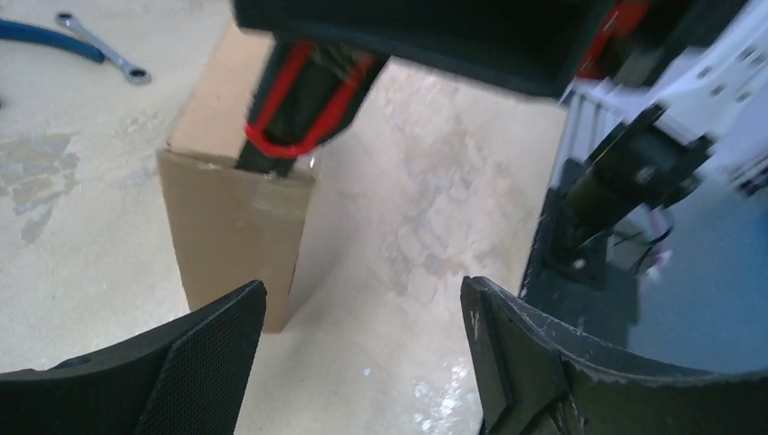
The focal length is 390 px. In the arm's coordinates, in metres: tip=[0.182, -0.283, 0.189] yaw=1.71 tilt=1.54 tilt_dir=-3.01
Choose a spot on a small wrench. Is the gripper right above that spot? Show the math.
Small wrench: pixel (137, 74)
Spot straight below the gripper: (320, 405)
Gap right in the image ≈ -0.233 m
Gap up in the image ≈ 0.309 m
Image right, in the arm's axes = (cos(yaw), sin(yaw)) = (cos(1.71), sin(1.71)) = (-0.139, 0.990)
Image up, in the arm's axes = (-sin(yaw), cos(yaw)) = (-0.990, -0.139)
Move = gap right × image right + gap up × image up = -0.233 × (-0.139, 0.990) + 0.309 × (-0.990, -0.139) = (-0.274, -0.274) m
Goal = tip + move = (0.182, -0.283) + (-0.274, -0.274) = (-0.092, -0.557) m
Length of the move = √((-0.274)² + (-0.274)²) = 0.387 m
Lined up (within 0.02 m)? 0.387 ≥ 0.02, so no
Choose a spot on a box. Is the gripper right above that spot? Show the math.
Box: pixel (235, 208)
Spot straight below the gripper: (320, 405)
Gap right in the image ≈ -0.058 m
Gap up in the image ≈ 0.037 m
Image right, in the arm's axes = (cos(yaw), sin(yaw)) = (cos(1.71), sin(1.71)) = (-0.139, 0.990)
Image up, in the arm's axes = (-sin(yaw), cos(yaw)) = (-0.990, -0.139)
Move = gap right × image right + gap up × image up = -0.058 × (-0.139, 0.990) + 0.037 × (-0.990, -0.139) = (-0.029, -0.063) m
Goal = tip + move = (0.182, -0.283) + (-0.029, -0.063) = (0.153, -0.346) m
Length of the move = √((-0.029)² + (-0.063)²) = 0.069 m
Lined up (within 0.02 m)? 0.069 ≥ 0.02, so no
